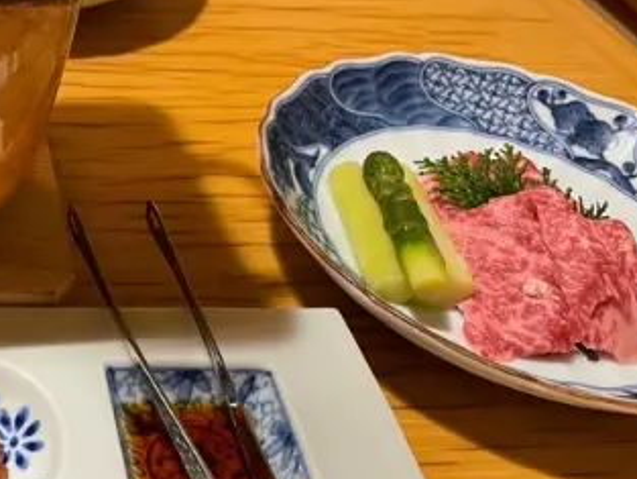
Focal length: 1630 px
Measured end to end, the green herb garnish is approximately seven centimetres.
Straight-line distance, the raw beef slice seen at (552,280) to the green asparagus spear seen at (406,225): five centimetres.
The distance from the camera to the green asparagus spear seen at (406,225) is fifty-four centimetres.
